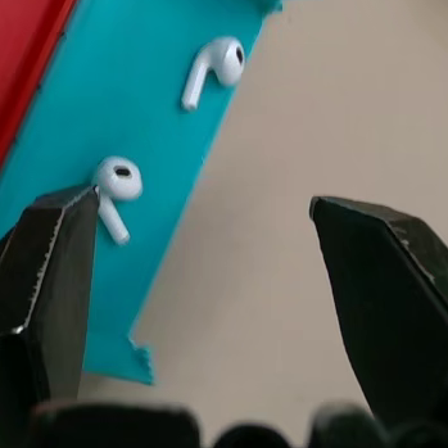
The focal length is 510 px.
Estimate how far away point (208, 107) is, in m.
0.180
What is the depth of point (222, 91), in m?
0.182
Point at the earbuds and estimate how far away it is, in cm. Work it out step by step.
Location: (227, 60)
Edges: (186, 83), (244, 52)
Size in the image = √((244 − 186)² + (83 − 52)²) = 66 px
Actual size ≈ 2.3 cm
Depth = focal length × actual size / size in the image = 510 × 2.3 / 66 = 17.8 cm
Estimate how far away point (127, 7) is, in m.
0.162
